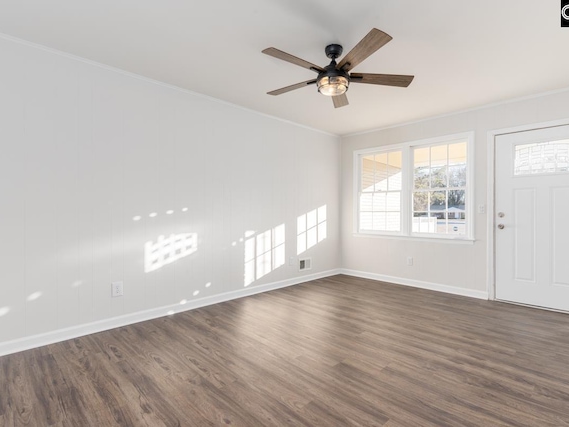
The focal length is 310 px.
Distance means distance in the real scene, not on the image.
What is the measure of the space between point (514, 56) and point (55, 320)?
4.75 meters

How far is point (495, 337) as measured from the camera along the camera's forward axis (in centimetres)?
280

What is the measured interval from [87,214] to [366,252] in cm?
411

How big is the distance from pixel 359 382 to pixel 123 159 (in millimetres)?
2944

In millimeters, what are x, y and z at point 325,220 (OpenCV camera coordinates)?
(736, 123, 5503)

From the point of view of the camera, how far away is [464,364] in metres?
2.31

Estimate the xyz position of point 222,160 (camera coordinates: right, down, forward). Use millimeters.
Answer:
(-791, -682, 4008)

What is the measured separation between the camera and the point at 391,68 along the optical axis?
3021 mm

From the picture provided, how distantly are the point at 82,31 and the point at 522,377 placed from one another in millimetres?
4183

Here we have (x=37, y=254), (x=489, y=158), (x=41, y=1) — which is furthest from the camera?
(x=489, y=158)

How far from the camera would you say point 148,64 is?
119 inches

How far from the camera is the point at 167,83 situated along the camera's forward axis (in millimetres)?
3471

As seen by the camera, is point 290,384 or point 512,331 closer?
point 290,384

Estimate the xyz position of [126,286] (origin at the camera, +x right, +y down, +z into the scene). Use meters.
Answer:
(-1.61, 0.74, 3.21)

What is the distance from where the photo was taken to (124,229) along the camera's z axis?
3201 mm

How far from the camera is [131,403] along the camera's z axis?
6.24 feet

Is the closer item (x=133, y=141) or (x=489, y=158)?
(x=133, y=141)

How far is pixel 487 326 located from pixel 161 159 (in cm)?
384

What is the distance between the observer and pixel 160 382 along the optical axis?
212cm

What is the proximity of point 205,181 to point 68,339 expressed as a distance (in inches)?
81.3

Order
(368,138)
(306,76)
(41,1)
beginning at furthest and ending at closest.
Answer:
(368,138) > (306,76) > (41,1)

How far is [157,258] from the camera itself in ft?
11.3

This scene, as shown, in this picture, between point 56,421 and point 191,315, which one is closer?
point 56,421
